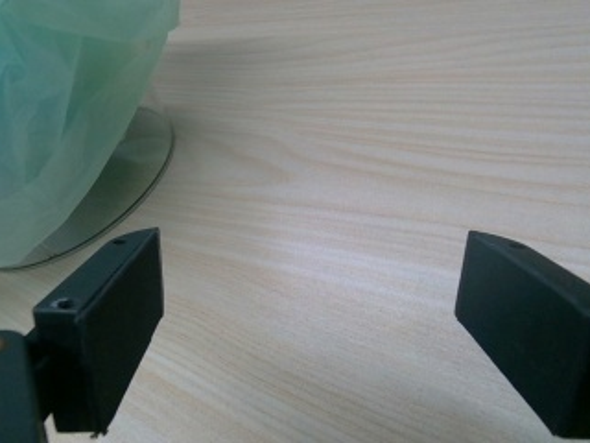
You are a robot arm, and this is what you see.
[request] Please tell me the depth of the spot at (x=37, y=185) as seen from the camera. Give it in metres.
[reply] Around 0.161 metres.
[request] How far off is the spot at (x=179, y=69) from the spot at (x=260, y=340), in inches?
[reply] Around 9.5 inches.
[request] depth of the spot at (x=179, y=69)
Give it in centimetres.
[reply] Around 30.7 centimetres.
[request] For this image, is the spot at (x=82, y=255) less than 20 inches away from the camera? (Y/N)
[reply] Y.
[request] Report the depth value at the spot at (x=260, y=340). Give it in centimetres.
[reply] Around 14.5 centimetres.
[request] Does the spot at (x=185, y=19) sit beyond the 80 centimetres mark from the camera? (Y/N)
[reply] N.
